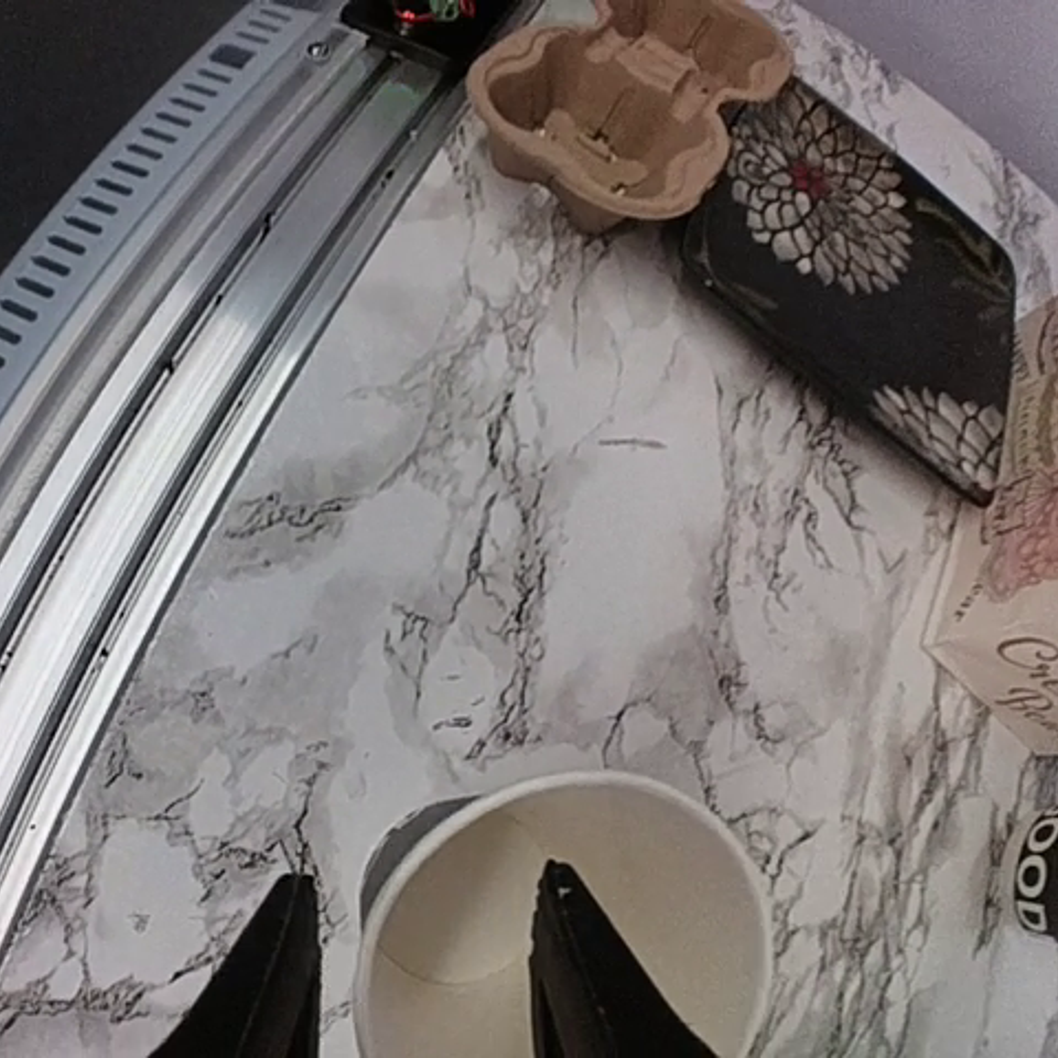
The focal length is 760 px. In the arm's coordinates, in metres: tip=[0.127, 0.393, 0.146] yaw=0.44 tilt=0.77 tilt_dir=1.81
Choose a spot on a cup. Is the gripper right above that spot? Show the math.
Cup: pixel (596, 810)
Where the gripper would land: (337, 816)
Gap right in the picture ≈ 0.039 m
Gap up in the picture ≈ 0.009 m
Picture right, in the arm's axes = (cos(yaw), sin(yaw)) = (cos(0.44), sin(0.44)) = (0.905, 0.426)
Picture up, in the arm's axes = (-sin(yaw), cos(yaw)) = (-0.426, 0.905)
Move = gap right × picture right + gap up × picture up = 0.039 × (0.905, 0.426) + 0.009 × (-0.426, 0.905) = (0.031, 0.025) m
Goal = tip + move = (0.127, 0.393) + (0.031, 0.025) = (0.158, 0.418) m
Length of the move = √(0.031² + 0.025²) = 0.040 m
Lined up (within 0.02 m)? 0.040 ≥ 0.02, so no
